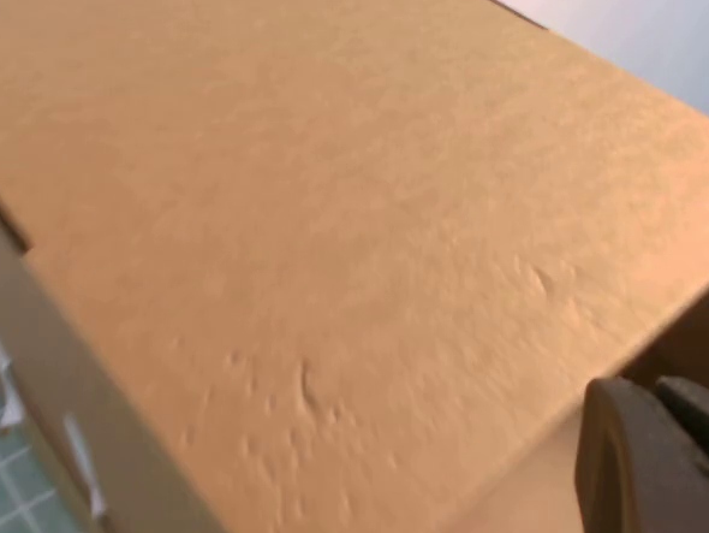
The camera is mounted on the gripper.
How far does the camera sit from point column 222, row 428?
The depth is 191 mm.
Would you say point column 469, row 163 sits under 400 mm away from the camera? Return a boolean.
true
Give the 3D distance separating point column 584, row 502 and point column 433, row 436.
I'd say 84 mm.
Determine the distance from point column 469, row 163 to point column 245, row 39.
It comes to 122 mm.
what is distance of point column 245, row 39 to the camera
I'd say 332 mm.
